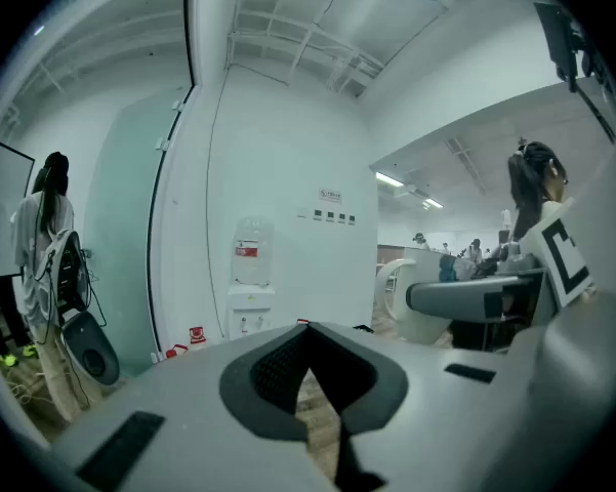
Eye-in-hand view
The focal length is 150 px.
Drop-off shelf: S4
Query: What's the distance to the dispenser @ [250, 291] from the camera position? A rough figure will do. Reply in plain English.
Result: About 90 cm.
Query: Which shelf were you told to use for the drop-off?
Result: The drop-off shelf is S4.
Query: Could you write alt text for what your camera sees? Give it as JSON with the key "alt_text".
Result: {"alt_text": "Wide-angle view of a bright white room with a water dispenser against the wall, a person with long dark hair on the left and another with a ponytail on the right."}
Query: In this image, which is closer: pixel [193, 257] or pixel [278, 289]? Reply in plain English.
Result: That would be pixel [193, 257].
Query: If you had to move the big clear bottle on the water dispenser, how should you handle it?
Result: Grip it firmly and keep it steady and upright when lifting it off, since any water inside could spill and make it heavy.
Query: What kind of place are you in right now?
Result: I'm indoors in a white-walled workspace with an exposed ceiling and a frosted glass panel.
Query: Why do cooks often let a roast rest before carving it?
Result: So it keeps its juices
